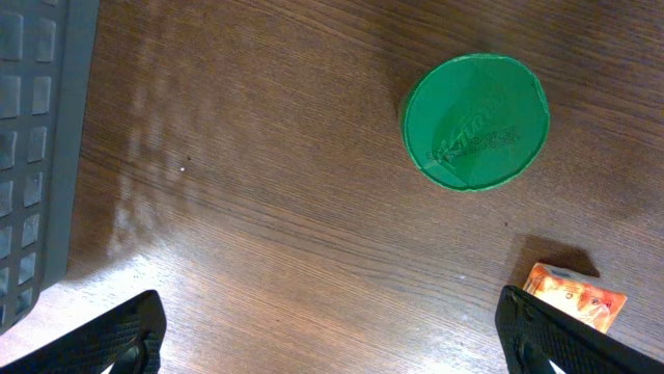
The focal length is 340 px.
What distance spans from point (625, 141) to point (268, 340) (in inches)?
12.76

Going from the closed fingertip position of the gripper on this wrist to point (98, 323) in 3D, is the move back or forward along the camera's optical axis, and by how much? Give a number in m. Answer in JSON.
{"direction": "back", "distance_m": 0.023}

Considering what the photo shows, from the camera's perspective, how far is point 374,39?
23.4 cm

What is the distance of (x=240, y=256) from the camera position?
0.973 ft

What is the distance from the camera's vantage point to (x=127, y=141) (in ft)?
0.939

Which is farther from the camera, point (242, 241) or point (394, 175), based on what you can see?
point (242, 241)

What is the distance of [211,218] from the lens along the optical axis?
0.292 meters

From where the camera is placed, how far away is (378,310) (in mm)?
288

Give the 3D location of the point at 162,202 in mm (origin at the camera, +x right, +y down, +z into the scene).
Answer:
(-150, 13, 296)

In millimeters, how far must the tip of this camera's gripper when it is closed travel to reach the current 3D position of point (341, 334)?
227

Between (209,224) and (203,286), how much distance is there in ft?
0.207

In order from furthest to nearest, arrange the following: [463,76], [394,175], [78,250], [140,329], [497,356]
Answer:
1. [78,250]
2. [497,356]
3. [394,175]
4. [463,76]
5. [140,329]

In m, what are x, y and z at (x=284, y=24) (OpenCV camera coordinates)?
(-0.034, -0.117, 0.241)

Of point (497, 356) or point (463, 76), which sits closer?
point (463, 76)

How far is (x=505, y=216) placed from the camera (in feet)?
0.820

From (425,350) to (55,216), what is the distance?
343 mm

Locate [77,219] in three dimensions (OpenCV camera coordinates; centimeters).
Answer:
(-24.2, 3.0, 31.6)

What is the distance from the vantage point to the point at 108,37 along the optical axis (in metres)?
0.265

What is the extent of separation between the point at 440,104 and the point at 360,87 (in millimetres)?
97

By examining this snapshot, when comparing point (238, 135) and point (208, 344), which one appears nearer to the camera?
point (238, 135)

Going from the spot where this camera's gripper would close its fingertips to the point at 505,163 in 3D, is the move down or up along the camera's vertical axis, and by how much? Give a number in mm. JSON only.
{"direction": "up", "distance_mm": 45}

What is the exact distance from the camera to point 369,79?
0.791 feet

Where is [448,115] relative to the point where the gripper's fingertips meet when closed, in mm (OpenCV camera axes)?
(56, -68, 64)

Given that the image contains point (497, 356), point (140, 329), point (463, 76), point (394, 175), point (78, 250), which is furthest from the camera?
point (78, 250)

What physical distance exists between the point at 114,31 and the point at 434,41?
9.63 inches

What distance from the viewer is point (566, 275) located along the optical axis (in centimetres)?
23.6

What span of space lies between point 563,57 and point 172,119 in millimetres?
289
